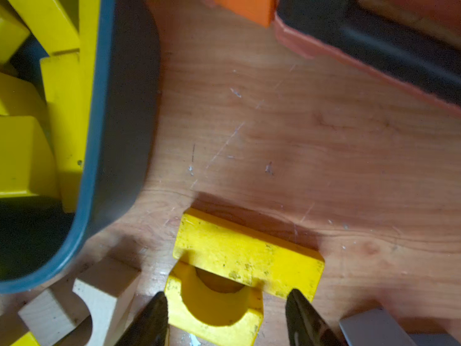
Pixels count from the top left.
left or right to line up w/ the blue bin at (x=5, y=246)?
left
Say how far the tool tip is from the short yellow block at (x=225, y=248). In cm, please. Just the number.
3.6
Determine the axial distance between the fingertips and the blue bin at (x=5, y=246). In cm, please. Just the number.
2.1
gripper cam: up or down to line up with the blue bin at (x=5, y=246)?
up
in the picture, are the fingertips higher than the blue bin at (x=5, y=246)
no
